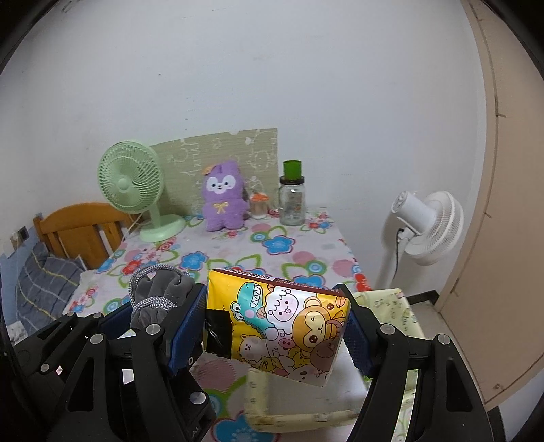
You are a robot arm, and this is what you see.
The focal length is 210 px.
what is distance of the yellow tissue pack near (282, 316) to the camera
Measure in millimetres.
The depth is 91 mm.
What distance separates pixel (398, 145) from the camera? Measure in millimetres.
Roughly 632 mm from the viewpoint.
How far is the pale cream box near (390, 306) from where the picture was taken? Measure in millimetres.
The pale cream box near (390, 306) sits about 249 mm away.
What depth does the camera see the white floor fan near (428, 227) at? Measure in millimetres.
It's 574 mm away.
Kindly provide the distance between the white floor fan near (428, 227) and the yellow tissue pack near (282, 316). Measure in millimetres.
I get 728 mm.
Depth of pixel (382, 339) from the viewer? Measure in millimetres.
Around 65 mm.
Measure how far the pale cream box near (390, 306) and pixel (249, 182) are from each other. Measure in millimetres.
About 588 mm apart.
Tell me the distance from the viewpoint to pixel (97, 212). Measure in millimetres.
Roughly 685 mm from the viewpoint.
